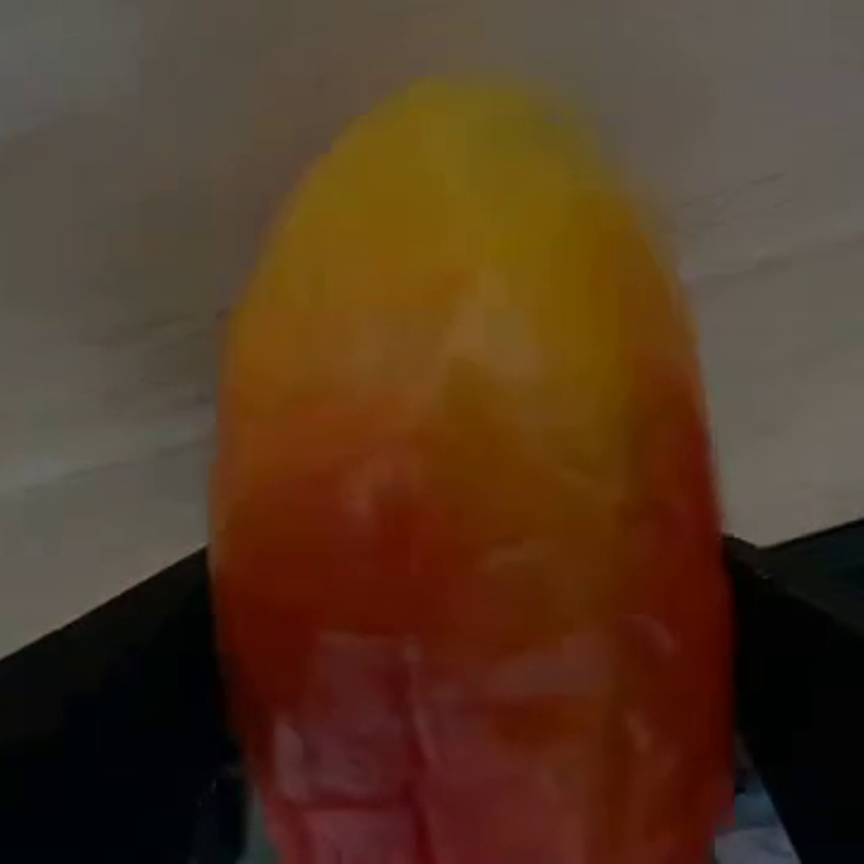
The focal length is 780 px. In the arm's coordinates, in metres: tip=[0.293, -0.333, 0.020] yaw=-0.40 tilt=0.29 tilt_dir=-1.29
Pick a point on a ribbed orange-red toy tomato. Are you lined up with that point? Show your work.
Ribbed orange-red toy tomato: pixel (474, 584)
Going straight down, the gripper lands at: (484, 574)
Error right in the image ≈ -0.008 m
Error up in the image ≈ 0.022 m
Image right, in the arm's axes = (cos(yaw), sin(yaw)) = (cos(-0.40), sin(-0.40)) = (0.921, -0.389)
Image up, in the arm's axes = (-sin(yaw), cos(yaw)) = (0.389, 0.921)
Move = error right · image right + error up · image up = -0.008 · (0.921, -0.389) + 0.022 · (0.389, 0.921) = (0.001, 0.023) m
Goal = tip + move = (0.293, -0.333) + (0.001, 0.023) = (0.294, -0.310) m
Length of the move = √(0.001² + 0.023²) = 0.023 m
Lined up (within 0.02 m)? 0.023 ≥ 0.02, so no
